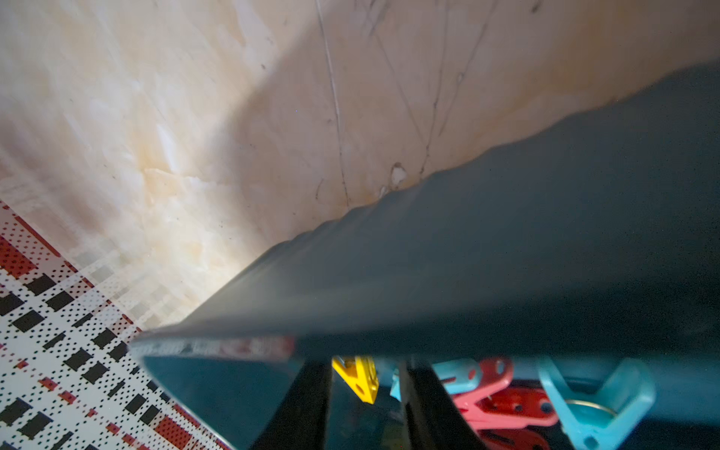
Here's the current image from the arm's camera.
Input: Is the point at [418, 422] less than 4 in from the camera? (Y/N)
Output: Y
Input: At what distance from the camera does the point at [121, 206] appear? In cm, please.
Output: 19.2 cm from the camera.
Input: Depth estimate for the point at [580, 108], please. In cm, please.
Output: Looks like 6.2 cm.
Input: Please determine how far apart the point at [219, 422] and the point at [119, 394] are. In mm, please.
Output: Roughly 459 mm in a straight line.
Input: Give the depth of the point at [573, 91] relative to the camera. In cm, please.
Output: It's 6.1 cm away.
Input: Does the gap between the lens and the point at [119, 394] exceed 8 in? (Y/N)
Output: Y
